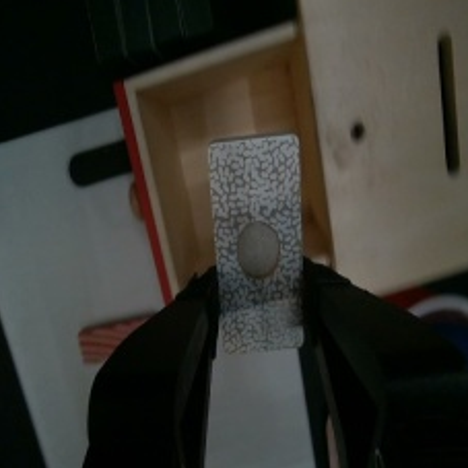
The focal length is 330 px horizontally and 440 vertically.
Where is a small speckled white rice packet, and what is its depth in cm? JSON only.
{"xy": [254, 246], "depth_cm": 13.2}
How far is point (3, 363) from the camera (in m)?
0.306
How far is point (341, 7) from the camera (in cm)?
17.5
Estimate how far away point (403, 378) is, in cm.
7.1
